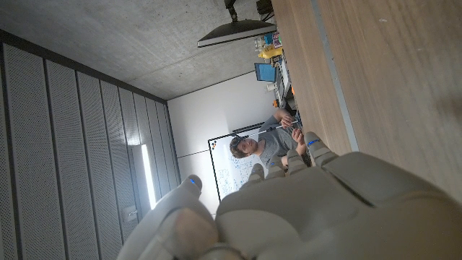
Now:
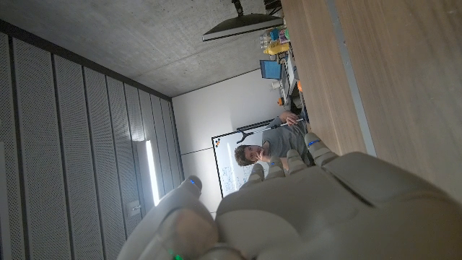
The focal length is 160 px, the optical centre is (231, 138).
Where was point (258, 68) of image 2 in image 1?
[253, 71]
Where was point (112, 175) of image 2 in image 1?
[108, 181]
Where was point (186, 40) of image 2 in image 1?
[181, 44]
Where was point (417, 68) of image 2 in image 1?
[394, 92]
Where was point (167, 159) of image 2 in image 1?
[164, 163]
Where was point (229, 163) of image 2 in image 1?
[226, 165]
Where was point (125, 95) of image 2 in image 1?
[119, 99]
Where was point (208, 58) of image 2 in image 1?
[203, 62]
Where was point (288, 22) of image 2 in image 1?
[281, 31]
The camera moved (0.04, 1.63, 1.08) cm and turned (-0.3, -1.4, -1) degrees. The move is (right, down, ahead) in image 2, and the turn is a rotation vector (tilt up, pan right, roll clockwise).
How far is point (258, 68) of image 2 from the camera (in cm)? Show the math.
Match in image 1: (253, 71)
Lens distortion: small, but non-square pixels can throw off triangulation
Estimated depth ≈ 223.3 cm
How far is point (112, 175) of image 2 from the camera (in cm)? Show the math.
Match in image 1: (108, 181)
Lens distortion: small
Corrected for the turn = (108, 181) rotated by (0.3, 1.4, 1) degrees = (114, 177)
Shift in x = 114 - 112 = 2 px, too small to triangulate
Estimated depth ≈ 143.9 cm
